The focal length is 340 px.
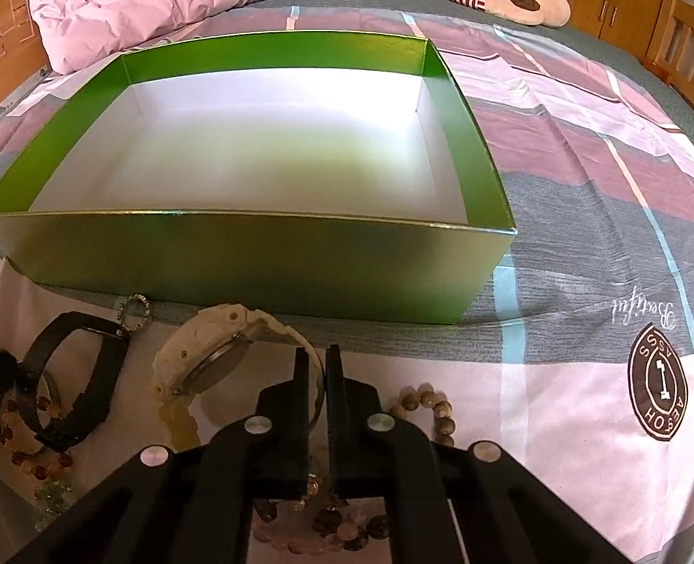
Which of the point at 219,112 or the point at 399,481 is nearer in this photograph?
the point at 399,481

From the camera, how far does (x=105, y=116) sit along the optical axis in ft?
0.696

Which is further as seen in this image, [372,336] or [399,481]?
[372,336]

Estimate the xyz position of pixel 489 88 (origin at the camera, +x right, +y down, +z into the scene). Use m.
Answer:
(0.168, -0.218, 0.323)

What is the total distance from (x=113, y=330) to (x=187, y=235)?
0.279 ft

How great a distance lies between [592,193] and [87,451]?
15.55 inches

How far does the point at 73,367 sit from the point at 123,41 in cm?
57.2

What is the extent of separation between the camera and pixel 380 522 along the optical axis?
0.115 meters

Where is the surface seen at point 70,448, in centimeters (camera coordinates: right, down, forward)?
(-13.8, 8.8, 11.6)

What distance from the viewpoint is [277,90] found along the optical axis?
25.6 centimetres

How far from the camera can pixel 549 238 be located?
20.4 cm

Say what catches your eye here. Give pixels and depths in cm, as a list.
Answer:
- bedsheet (602, 220): 21.7 cm
- cream watch (214, 359): 10.5 cm

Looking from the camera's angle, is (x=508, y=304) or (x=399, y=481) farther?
(x=508, y=304)

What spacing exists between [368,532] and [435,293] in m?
0.106

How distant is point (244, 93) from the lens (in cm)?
25.7

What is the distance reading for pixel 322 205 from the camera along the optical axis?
0.677 feet

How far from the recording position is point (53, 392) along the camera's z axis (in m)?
0.128

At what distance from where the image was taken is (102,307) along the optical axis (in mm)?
161
